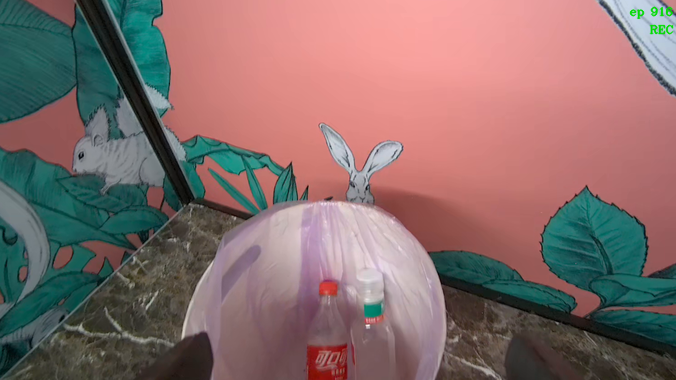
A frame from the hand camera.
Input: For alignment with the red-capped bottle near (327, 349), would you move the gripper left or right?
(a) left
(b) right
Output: a
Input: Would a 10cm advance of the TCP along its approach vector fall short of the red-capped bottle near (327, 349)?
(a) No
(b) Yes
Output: b
